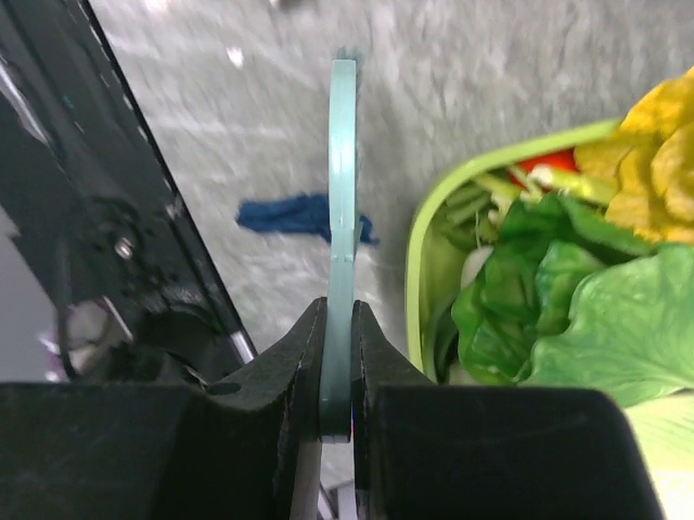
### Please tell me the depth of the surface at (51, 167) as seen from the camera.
About 11.3 in from the camera.

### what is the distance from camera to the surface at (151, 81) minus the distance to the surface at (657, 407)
It's 1.6 in deeper.

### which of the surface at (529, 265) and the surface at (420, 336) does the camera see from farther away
The more distant is the surface at (420, 336).

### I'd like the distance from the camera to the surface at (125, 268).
The surface at (125, 268) sits about 12.6 in away.

